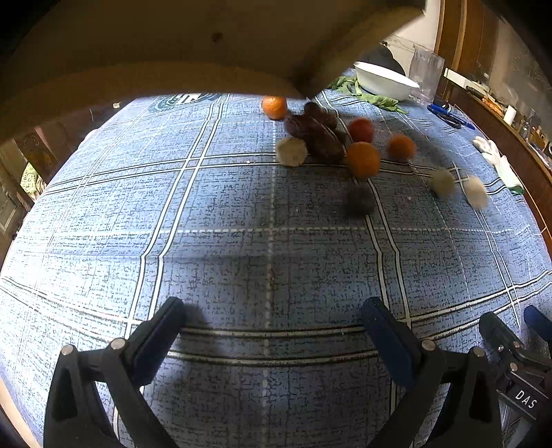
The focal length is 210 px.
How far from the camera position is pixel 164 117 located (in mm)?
249

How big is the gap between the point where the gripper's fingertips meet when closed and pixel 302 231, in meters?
0.044

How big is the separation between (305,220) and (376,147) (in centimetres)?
13.8

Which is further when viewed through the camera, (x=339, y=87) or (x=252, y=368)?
(x=339, y=87)

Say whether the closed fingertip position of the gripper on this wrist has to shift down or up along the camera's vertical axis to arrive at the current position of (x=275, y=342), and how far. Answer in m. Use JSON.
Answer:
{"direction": "down", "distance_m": 0.018}

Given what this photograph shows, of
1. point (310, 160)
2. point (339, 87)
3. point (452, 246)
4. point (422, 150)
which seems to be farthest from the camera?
point (339, 87)

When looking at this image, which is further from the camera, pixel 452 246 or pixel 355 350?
pixel 452 246

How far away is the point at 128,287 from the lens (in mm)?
112

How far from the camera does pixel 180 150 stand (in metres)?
0.193

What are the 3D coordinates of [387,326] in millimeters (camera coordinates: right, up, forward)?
(50, -38, 76)

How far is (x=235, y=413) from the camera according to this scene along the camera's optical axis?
2.98 inches

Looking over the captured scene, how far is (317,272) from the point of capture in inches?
4.73

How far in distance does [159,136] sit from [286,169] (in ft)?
0.554

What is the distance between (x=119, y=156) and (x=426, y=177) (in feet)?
1.154

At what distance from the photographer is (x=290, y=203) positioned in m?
0.150

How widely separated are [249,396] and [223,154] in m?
0.189

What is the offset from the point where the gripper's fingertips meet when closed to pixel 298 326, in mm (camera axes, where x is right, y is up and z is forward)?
(14, -12, -28)

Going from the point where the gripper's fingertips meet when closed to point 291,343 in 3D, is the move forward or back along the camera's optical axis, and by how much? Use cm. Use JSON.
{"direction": "back", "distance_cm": 3.3}

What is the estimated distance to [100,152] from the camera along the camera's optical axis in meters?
0.208

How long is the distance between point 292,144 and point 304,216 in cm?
6.8

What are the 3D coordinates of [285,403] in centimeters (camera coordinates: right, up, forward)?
(0.6, -8.0, 7.9)

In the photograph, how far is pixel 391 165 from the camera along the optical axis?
0.179m

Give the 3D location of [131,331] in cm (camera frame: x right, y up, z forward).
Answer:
(-8.3, -5.5, 9.6)

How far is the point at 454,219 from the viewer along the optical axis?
0.142 m

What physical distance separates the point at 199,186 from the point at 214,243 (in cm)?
5.8

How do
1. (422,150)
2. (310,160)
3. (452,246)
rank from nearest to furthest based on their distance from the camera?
(452,246)
(310,160)
(422,150)

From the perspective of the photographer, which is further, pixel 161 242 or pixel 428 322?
pixel 161 242
